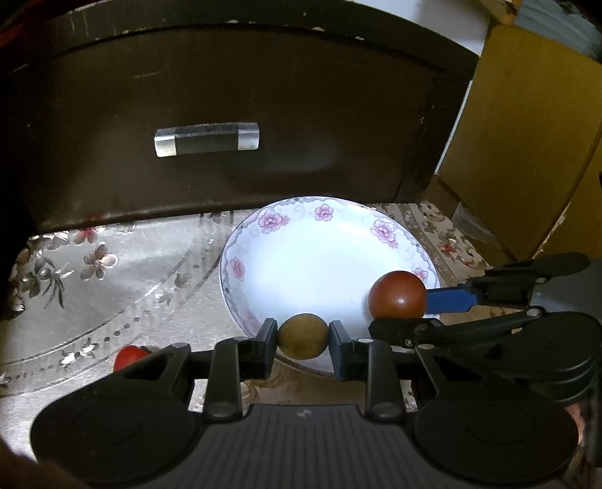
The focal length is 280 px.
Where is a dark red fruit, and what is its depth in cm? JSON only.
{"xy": [397, 294], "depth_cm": 16.8}
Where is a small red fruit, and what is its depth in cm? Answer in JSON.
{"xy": [127, 356], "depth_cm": 14.7}
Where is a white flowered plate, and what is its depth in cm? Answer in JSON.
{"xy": [286, 222], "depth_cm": 26.3}
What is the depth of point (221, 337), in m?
0.20
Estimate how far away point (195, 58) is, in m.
0.16
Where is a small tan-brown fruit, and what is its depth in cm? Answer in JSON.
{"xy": [303, 336], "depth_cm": 13.9}
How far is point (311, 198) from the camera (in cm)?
27.0
